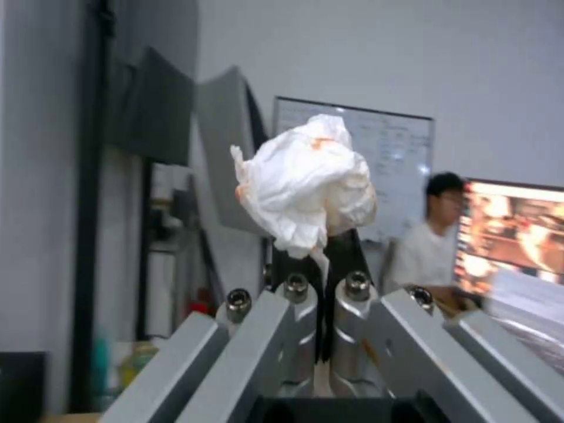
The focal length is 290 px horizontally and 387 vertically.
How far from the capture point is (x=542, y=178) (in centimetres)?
272.5

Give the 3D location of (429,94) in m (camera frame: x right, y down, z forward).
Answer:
(1.378, -0.829, 2.683)

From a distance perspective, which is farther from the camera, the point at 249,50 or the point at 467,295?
the point at 249,50

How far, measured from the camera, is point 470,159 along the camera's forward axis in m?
2.728

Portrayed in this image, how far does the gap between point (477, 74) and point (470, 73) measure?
6.2 cm

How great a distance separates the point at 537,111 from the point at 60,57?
3.561 meters

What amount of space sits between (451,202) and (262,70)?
1762 millimetres

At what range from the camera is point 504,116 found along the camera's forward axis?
268.5 centimetres

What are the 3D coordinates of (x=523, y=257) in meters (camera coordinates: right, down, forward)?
(0.850, 0.117, 1.009)

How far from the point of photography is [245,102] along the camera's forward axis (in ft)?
4.800

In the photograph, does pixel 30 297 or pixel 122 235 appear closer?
pixel 30 297

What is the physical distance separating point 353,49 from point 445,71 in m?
0.876

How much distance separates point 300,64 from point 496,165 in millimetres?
1990

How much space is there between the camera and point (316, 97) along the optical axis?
267.4 centimetres

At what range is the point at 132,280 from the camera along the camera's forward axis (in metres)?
1.178

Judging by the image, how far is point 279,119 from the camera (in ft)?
8.628

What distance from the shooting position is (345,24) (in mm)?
2631

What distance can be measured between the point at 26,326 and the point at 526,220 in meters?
1.475

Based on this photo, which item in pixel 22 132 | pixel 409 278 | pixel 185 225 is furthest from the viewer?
pixel 185 225

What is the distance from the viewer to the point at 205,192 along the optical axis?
9.034 feet

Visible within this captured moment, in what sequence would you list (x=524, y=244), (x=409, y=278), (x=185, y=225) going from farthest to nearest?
(x=185, y=225) > (x=409, y=278) > (x=524, y=244)

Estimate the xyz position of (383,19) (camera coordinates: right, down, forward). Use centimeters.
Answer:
(92.7, -132.7, 263.3)

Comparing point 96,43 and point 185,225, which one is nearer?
point 96,43
